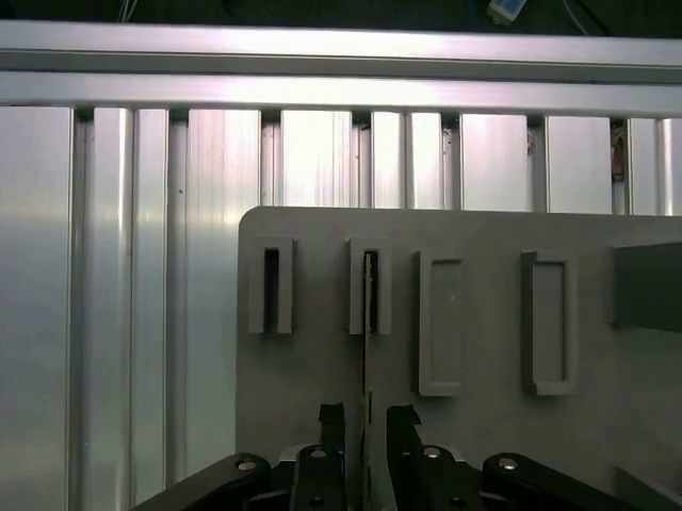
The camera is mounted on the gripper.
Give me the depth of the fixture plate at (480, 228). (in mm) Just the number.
178
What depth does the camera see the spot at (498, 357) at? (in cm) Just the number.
18
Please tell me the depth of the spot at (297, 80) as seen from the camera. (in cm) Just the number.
19
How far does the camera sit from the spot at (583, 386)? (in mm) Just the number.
179
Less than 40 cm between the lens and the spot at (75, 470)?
yes
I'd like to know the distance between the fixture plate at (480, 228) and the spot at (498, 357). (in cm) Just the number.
5
